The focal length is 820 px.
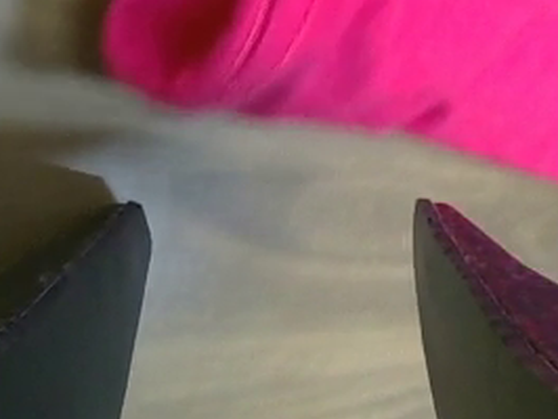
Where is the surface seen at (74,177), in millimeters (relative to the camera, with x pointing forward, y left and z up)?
(143, 35, 6)

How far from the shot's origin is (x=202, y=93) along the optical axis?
4.87 inches

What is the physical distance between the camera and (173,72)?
123 mm

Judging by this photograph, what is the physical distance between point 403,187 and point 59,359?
0.12 m

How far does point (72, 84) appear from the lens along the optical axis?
0.447ft

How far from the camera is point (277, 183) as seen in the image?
17.8 cm

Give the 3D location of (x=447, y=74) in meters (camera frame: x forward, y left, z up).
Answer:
(0.171, -0.036, 0.029)

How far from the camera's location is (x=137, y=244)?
0.15 m

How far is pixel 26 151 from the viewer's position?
0.444ft

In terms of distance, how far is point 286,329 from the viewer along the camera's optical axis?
0.20m

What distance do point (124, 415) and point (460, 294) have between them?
88 mm

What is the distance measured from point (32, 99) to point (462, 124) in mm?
114

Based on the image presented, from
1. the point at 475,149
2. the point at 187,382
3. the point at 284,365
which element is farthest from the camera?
the point at 475,149

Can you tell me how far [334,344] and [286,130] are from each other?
65mm

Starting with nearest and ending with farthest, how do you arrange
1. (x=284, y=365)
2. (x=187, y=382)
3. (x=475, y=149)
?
(x=187, y=382) < (x=284, y=365) < (x=475, y=149)

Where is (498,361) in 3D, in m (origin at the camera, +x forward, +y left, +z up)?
(0.089, -0.023, -0.016)

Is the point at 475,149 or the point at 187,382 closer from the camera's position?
the point at 187,382

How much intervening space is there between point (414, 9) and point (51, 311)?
0.09m

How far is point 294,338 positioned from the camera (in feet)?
0.66

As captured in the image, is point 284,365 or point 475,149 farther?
point 475,149

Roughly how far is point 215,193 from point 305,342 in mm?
55

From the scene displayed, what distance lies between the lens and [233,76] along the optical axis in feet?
0.40
